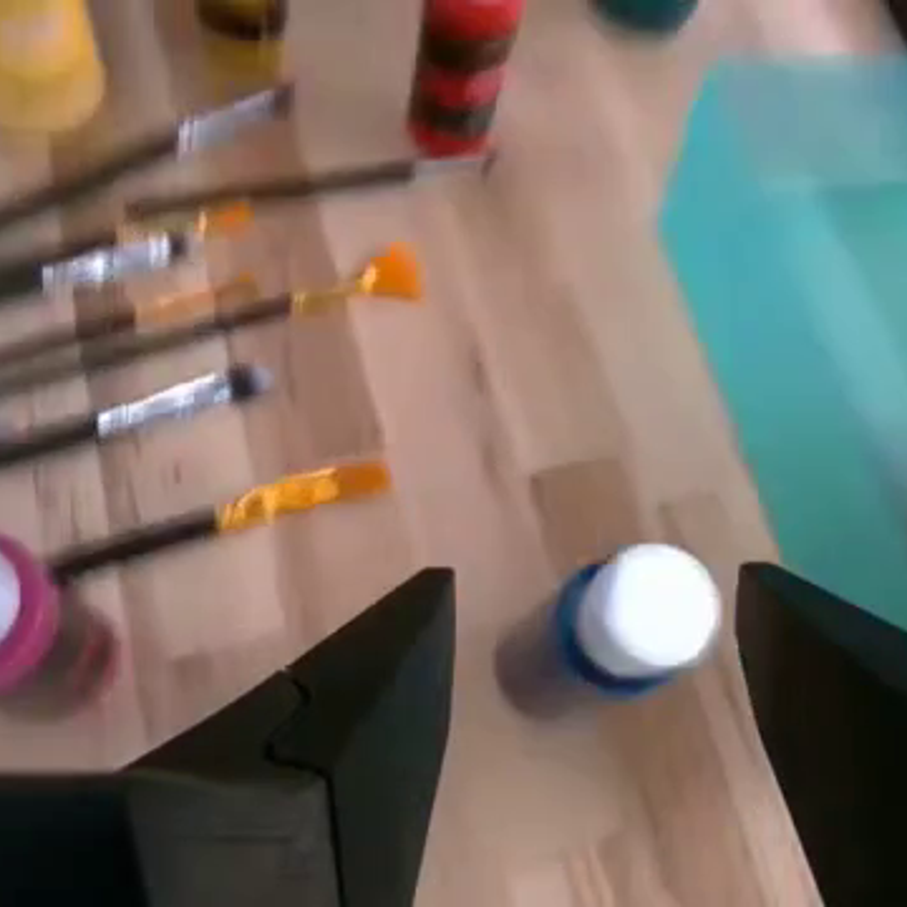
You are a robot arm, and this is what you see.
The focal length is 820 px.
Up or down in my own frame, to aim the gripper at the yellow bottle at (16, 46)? You'd move up.
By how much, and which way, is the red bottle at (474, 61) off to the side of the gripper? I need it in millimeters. 32 mm left or so.
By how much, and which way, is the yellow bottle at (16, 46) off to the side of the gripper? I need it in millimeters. 173 mm left or so.
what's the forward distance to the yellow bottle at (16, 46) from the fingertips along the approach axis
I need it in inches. Roughly 7.3 in.
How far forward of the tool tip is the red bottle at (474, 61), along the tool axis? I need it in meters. 0.218 m forward.
